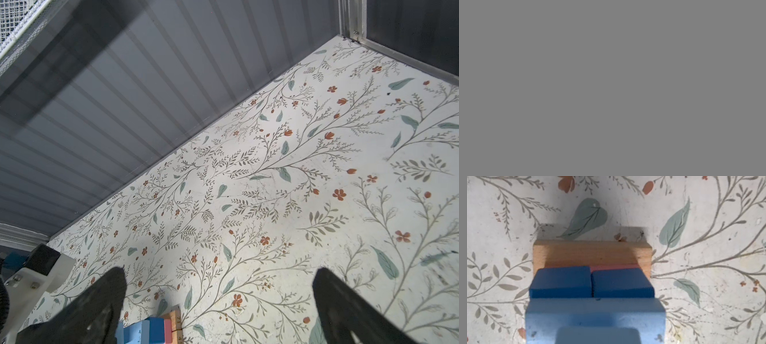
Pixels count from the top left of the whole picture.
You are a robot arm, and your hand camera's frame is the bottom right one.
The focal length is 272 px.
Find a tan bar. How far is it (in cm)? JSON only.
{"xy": [590, 254], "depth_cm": 16.9}
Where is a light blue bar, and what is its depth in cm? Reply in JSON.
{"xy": [595, 312], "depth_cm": 11.6}
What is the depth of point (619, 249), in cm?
17.2
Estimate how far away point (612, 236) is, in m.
0.183
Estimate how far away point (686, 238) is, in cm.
18.6
